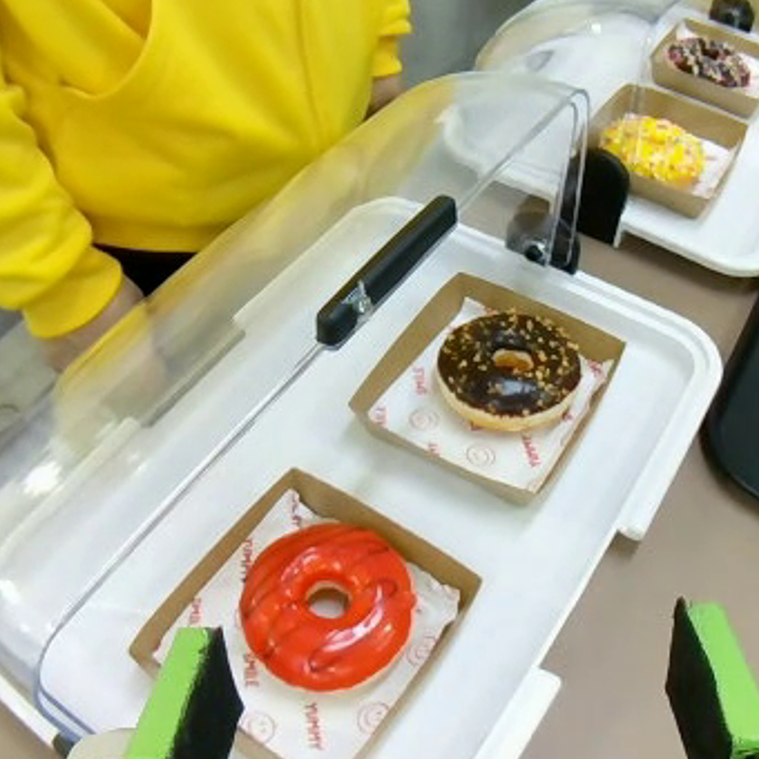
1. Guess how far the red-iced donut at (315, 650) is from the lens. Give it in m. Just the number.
0.384
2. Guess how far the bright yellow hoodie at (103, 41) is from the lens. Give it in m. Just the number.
0.475
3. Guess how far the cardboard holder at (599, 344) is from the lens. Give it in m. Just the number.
0.539
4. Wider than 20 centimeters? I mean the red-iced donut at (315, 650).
no
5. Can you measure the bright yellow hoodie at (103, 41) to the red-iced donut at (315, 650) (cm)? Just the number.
39.8
